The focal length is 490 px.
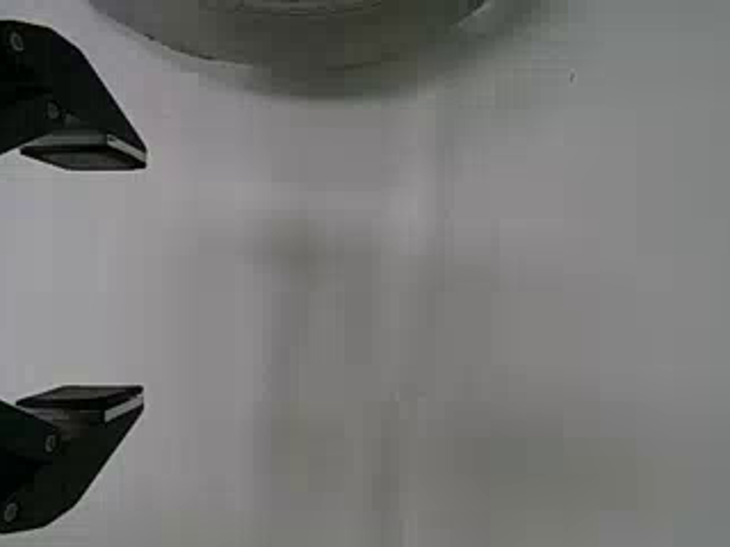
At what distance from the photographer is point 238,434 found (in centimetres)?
22.8

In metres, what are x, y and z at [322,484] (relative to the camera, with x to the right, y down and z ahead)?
(-0.020, 0.099, 0.229)

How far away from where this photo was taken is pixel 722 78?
24.8 centimetres

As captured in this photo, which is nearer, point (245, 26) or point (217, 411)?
point (245, 26)

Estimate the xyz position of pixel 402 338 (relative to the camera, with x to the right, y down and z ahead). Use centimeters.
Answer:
(1.8, 3.1, 23.3)

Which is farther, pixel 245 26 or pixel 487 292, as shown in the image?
pixel 487 292

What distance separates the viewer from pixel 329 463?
0.23 metres

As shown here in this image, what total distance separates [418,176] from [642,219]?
0.11 m

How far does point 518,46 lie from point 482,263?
0.359 feet

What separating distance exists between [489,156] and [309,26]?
0.336ft

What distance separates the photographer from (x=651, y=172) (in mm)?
244

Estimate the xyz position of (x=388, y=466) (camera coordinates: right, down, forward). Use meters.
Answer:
(0.011, 0.091, 0.231)

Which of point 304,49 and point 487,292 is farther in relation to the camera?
point 487,292

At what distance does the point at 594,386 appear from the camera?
0.24 m

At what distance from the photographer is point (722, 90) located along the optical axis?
0.25 m

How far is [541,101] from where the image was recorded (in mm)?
243

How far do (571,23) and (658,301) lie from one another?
0.14m

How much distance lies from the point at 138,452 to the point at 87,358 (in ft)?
0.16

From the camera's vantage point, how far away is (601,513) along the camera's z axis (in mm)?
235

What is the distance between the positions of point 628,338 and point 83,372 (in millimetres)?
260

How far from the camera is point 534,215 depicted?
240 mm
